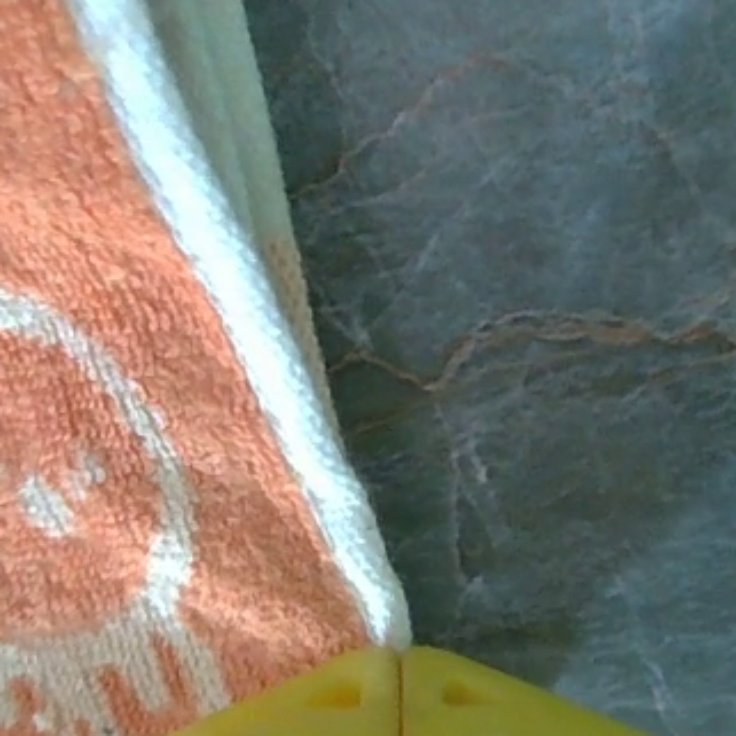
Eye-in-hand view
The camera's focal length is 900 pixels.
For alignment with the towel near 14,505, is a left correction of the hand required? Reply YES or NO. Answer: YES
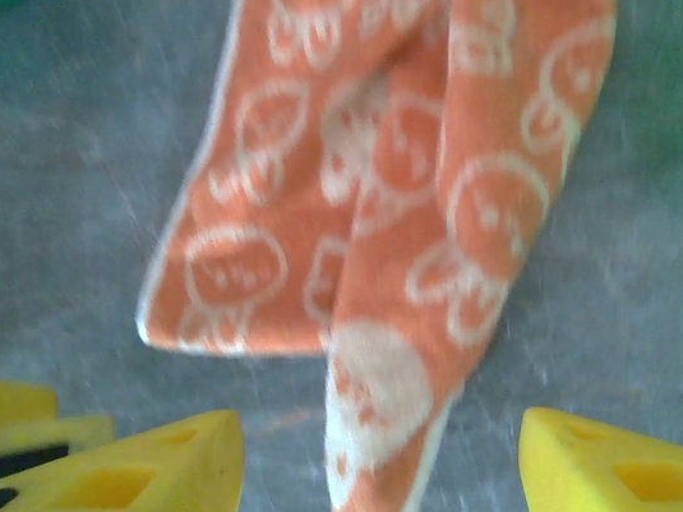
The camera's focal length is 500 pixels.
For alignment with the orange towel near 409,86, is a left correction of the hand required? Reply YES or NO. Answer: NO
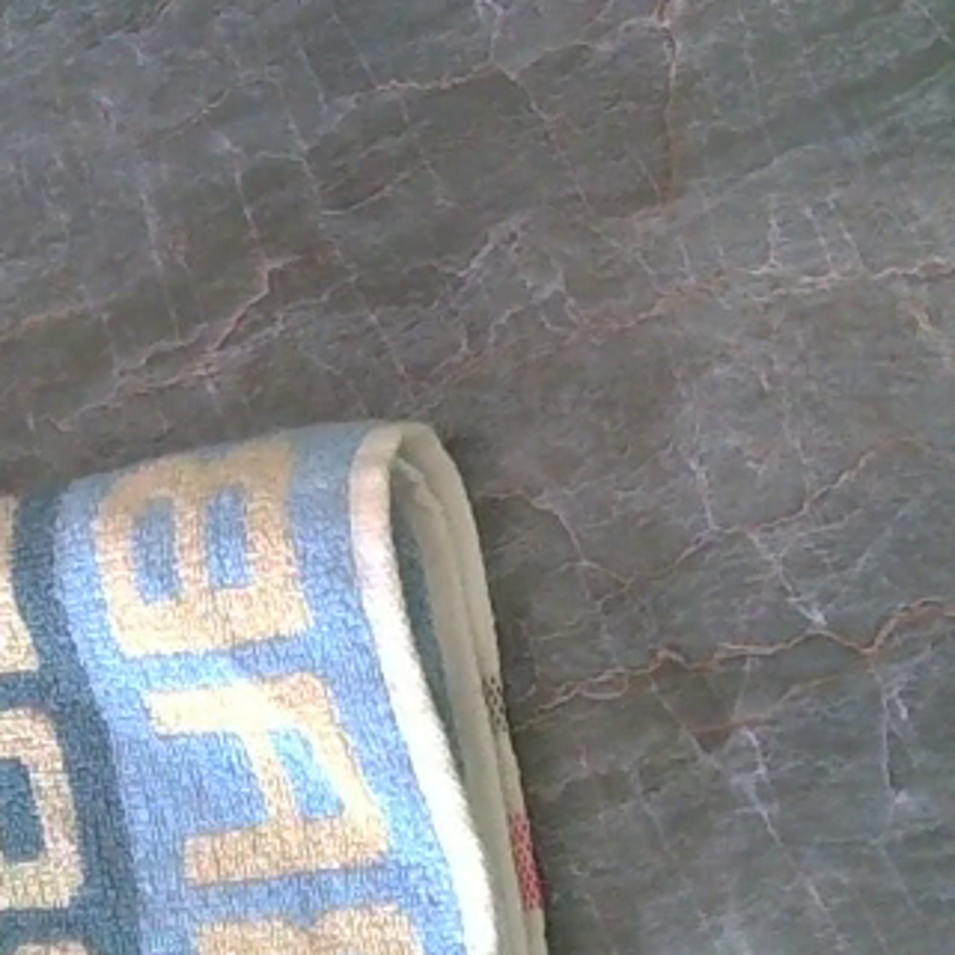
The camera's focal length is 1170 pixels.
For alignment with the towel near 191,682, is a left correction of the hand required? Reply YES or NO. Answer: YES
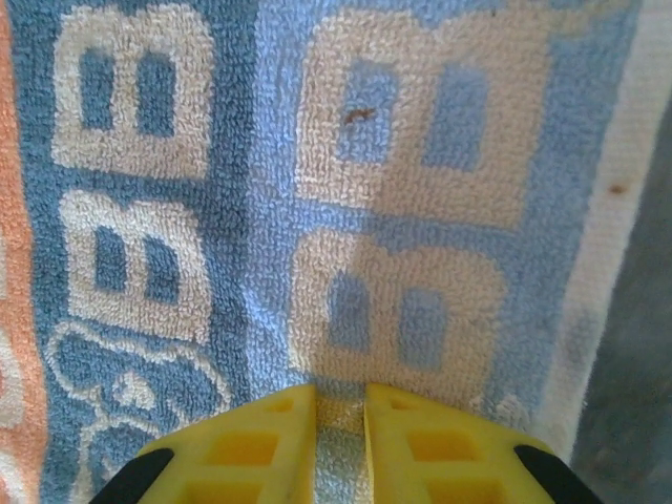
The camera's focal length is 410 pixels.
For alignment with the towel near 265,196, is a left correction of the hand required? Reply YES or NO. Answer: YES
